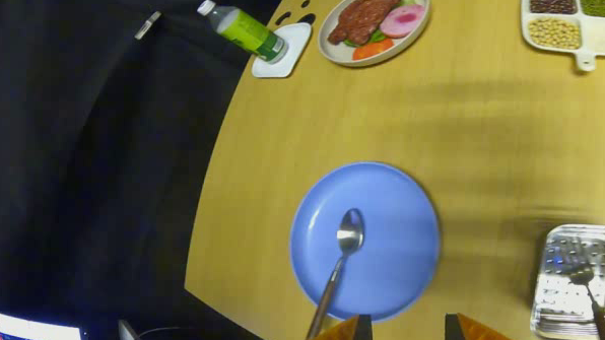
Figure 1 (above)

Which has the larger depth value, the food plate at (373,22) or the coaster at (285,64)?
The coaster is the more distant one.
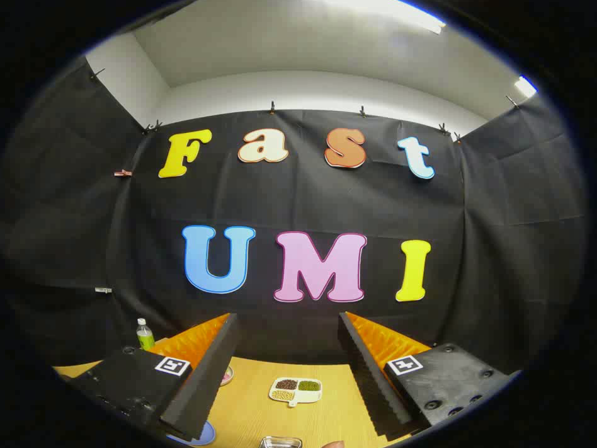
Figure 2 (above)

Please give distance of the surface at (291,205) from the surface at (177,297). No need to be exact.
Close to 0.68 metres.
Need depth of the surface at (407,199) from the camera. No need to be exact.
The camera is 0.76 metres from the surface at (407,199).
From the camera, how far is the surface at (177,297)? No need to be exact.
Roughly 0.75 metres from the viewpoint.
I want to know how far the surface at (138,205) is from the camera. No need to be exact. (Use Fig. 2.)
Maybe 0.81 metres.
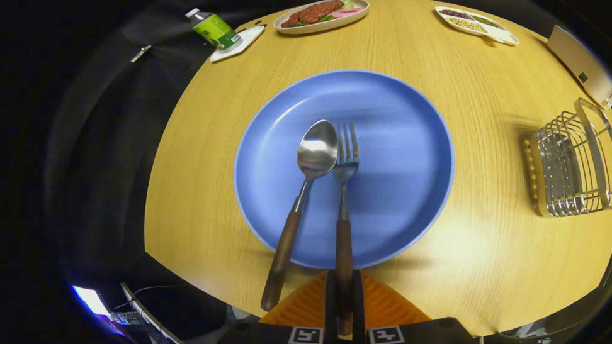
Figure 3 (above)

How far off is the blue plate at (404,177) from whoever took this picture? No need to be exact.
About 0.17 metres from the camera.
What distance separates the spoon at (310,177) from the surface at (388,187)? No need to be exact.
About 0.07 metres apart.
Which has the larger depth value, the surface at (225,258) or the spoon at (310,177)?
My answer is the surface at (225,258).
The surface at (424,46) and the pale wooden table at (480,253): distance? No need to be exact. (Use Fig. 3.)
Somewhere around 0.31 metres.
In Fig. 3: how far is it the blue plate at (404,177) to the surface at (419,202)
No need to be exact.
Close to 0.03 metres.
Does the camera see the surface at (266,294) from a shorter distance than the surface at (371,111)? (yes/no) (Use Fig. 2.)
yes
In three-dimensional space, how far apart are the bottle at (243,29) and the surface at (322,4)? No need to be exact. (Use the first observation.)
They're about 0.21 metres apart.
